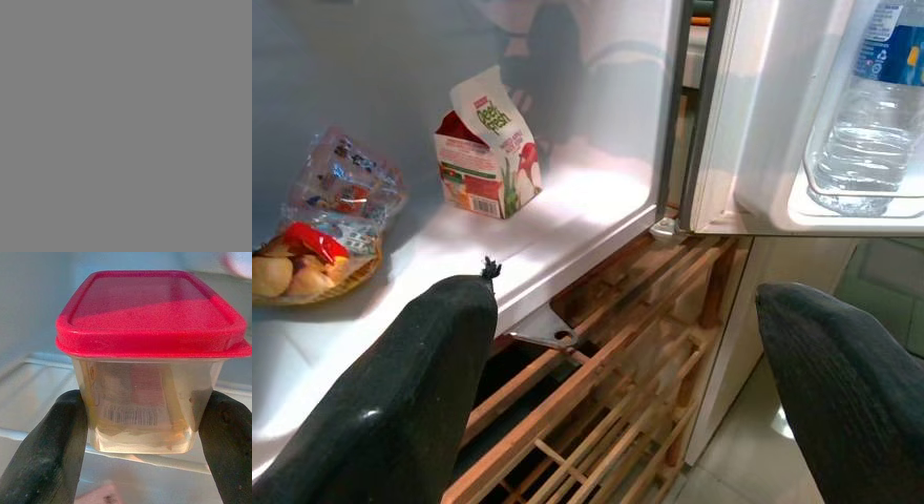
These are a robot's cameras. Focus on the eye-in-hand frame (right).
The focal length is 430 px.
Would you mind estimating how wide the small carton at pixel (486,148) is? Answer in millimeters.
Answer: 87
